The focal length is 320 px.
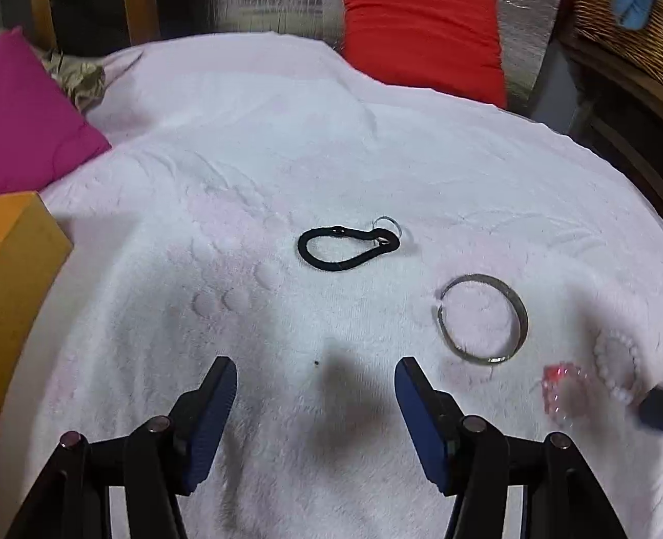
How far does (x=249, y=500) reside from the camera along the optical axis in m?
0.109

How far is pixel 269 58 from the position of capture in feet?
1.287

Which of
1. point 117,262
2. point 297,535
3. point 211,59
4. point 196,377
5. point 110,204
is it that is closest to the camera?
point 297,535

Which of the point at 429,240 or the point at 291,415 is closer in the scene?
the point at 291,415

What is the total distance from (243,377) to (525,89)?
1.075m

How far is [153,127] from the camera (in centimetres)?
37.2

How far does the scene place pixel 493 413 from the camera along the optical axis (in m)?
0.142

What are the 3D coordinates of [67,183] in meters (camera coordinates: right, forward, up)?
(-0.302, 0.259, 0.104)

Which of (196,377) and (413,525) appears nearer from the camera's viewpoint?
(413,525)

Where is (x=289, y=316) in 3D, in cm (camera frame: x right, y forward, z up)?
(-2.3, 17.5, -2.6)

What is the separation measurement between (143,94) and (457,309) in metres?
0.504

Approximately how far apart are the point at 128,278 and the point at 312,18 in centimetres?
86.5

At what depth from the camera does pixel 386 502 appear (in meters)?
0.113

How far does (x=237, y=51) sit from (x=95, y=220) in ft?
1.182

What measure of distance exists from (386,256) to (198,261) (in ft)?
0.406

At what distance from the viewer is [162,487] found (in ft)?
0.164

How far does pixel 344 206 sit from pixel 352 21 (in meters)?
0.622

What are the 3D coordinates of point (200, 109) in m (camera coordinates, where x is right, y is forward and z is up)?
(-0.182, 0.378, 0.230)

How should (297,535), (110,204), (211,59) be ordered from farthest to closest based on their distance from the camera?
(211,59), (110,204), (297,535)

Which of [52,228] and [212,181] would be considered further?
[212,181]

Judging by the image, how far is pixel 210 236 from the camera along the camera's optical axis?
20.6 centimetres

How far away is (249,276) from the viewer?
189mm

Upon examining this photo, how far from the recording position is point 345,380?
0.503ft
